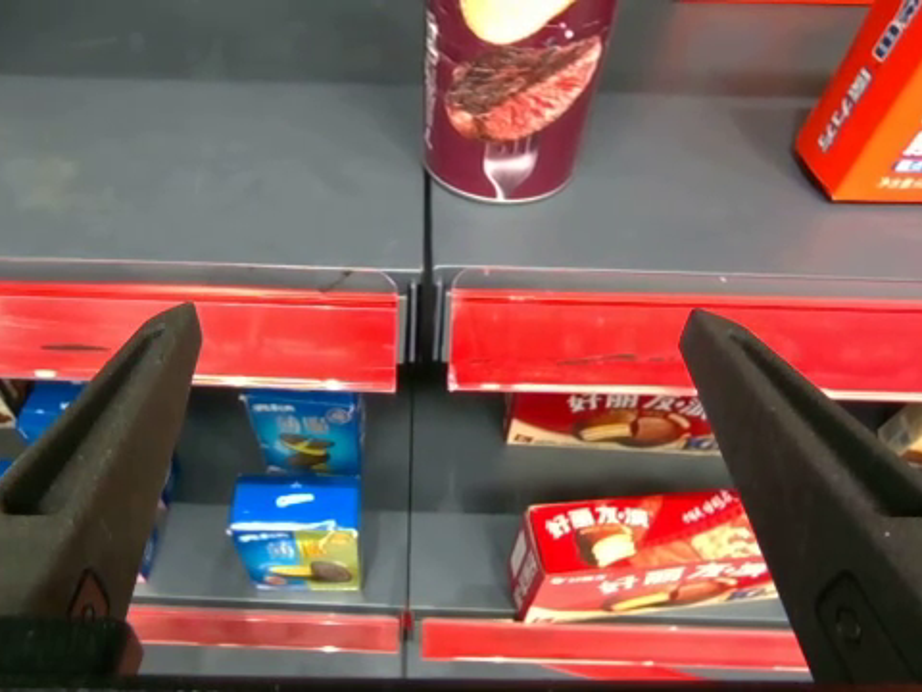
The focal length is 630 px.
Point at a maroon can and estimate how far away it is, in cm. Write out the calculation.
Location: (515, 97)
Opposite edges: (425, 100), (588, 100)
Apparent span = 588 − 425 = 163 px
True span ≈ 6.1 cm
Distance from the camera = focal length × true span ÷ apparent span = 630 × 6.1 ÷ 163 = 23.6 cm
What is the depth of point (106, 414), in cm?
9.1
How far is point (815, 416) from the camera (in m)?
0.09
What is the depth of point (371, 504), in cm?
57.9
